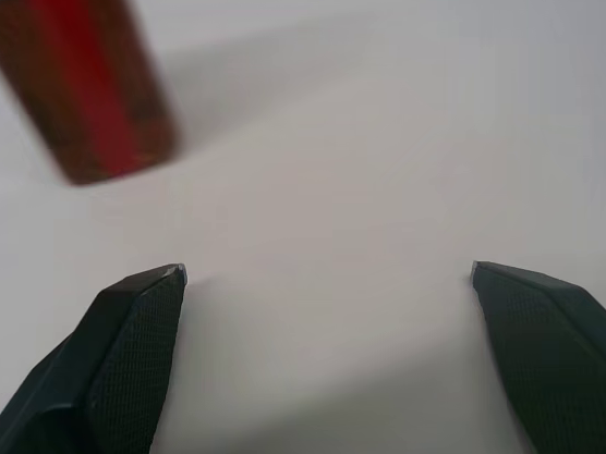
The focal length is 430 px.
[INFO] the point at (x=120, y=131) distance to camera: 14.1 centimeters
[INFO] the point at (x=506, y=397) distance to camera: 9.1 centimeters
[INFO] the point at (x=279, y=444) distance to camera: 8.7 centimeters
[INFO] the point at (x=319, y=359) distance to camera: 9.9 centimeters
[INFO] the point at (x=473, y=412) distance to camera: 8.8 centimeters
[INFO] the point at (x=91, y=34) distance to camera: 11.7 centimeters
